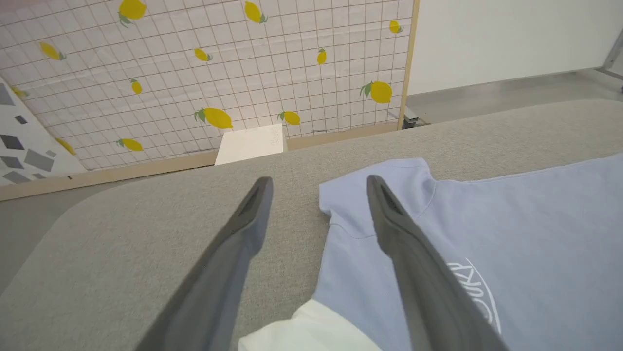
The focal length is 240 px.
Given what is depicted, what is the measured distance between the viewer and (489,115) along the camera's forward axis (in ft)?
1.437

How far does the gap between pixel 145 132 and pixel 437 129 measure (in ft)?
3.028

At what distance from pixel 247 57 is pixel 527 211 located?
0.746m

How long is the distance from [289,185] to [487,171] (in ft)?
0.855

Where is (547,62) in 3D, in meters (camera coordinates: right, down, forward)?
(1.124, -0.491, 1.067)

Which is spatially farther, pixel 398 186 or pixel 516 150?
pixel 516 150

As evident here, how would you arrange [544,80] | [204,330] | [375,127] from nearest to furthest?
[204,330] → [375,127] → [544,80]

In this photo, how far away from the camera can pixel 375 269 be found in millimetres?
222

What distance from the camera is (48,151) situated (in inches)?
32.55

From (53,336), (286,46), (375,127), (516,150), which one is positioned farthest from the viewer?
(375,127)

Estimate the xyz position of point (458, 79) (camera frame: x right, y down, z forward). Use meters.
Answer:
(0.678, -0.397, 1.074)

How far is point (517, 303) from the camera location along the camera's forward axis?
18.7 cm

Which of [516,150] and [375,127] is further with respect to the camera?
[375,127]

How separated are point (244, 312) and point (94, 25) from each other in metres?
0.835

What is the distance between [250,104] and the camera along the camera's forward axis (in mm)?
825

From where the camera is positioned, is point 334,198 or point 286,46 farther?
point 286,46

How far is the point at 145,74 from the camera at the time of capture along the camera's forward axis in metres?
0.713

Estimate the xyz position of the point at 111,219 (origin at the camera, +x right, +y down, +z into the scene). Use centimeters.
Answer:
(-27.9, 7.5, 32.4)

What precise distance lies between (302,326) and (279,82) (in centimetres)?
73.2

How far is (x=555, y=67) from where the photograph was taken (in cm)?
109.3

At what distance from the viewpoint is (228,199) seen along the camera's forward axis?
0.319m

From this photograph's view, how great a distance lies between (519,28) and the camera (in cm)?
95.1

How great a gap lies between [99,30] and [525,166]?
99.0cm
